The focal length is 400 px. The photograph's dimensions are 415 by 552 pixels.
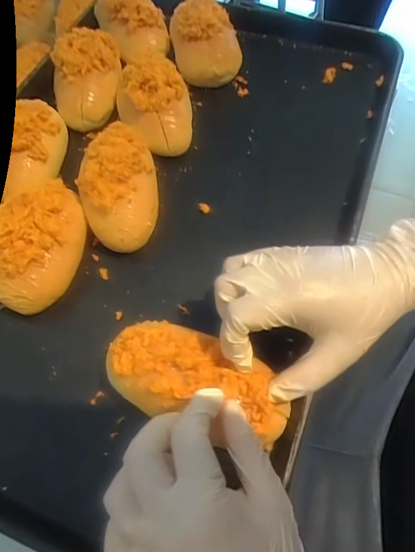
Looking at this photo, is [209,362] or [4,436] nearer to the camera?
[209,362]

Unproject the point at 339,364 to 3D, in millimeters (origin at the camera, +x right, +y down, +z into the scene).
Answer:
(87, 58, 260)

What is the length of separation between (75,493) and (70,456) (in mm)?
27

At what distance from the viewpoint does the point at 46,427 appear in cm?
31.8

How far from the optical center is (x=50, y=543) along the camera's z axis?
26.4 centimetres

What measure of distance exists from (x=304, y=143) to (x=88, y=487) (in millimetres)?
392

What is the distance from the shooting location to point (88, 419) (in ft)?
1.049

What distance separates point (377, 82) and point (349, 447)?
1.371 ft

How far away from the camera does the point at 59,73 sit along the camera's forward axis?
447 mm

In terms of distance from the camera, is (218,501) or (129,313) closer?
(218,501)

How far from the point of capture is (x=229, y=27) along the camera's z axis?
1.612 feet

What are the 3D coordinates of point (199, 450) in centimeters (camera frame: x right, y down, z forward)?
(-0.4, 9.3, 21.2)

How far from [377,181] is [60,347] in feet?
4.283

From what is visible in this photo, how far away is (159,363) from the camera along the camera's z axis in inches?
11.31

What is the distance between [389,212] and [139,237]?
117.0 cm

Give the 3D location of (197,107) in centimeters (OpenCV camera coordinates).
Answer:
(-1.2, -20.7, 48.5)

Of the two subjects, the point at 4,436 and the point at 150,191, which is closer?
the point at 4,436

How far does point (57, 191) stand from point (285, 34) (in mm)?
382

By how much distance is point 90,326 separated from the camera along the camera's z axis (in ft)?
1.174

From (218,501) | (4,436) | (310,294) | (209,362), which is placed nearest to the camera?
(218,501)

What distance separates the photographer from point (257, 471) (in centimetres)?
23.6

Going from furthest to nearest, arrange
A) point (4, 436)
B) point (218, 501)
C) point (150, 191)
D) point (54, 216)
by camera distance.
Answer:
1. point (150, 191)
2. point (54, 216)
3. point (4, 436)
4. point (218, 501)

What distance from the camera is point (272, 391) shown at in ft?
0.890
